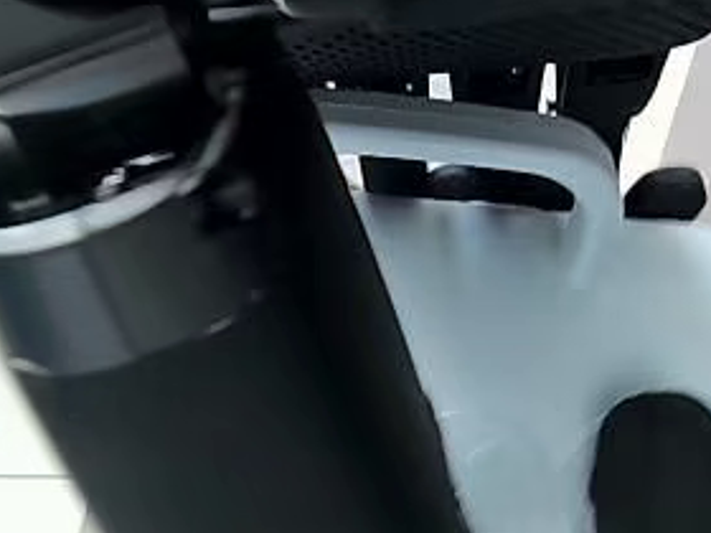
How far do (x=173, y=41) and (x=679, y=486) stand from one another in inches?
3.91

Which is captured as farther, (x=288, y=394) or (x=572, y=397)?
(x=572, y=397)

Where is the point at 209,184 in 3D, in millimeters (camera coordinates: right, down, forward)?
(-13, -7, 68)

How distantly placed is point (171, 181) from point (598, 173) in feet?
0.264

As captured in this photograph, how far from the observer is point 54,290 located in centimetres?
6.9

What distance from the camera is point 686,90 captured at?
45.4 centimetres

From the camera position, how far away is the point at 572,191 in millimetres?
130

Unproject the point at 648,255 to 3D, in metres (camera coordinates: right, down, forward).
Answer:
(0.051, -0.002, 0.130)

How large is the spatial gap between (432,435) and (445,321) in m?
0.034

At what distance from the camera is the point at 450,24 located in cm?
6.7

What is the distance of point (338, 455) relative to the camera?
0.261ft

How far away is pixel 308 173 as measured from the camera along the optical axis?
0.074 m

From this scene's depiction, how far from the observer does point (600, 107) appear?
0.136 meters

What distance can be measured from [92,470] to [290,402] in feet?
0.070

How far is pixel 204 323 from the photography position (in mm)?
71

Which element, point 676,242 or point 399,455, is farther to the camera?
point 676,242

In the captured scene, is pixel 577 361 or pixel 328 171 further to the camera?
pixel 577 361
